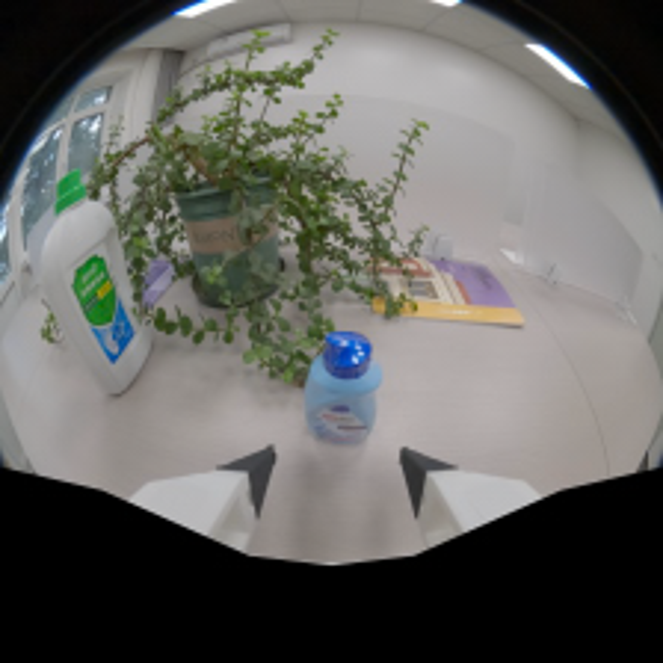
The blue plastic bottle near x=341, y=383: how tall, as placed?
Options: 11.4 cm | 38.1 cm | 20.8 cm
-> 11.4 cm
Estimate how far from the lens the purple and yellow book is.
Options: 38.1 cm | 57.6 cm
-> 38.1 cm
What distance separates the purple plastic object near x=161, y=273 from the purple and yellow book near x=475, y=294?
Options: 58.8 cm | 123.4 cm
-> 58.8 cm
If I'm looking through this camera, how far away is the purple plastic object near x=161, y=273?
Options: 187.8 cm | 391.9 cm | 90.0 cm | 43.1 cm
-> 43.1 cm
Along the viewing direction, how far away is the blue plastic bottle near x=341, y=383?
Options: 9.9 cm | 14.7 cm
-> 14.7 cm
